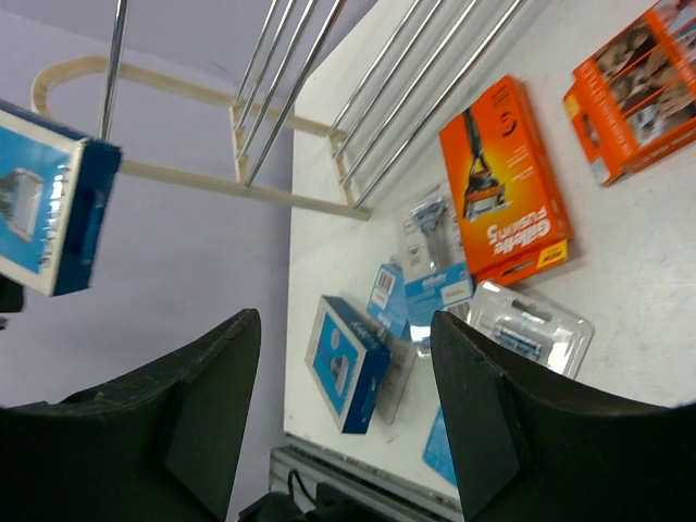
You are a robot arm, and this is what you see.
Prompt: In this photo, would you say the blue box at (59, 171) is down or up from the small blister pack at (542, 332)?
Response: Up.

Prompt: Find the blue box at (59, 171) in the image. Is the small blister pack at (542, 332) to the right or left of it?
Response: Right.

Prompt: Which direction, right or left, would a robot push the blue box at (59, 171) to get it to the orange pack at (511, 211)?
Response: Right.

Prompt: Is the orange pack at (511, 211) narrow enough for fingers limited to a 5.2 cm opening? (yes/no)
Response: No.

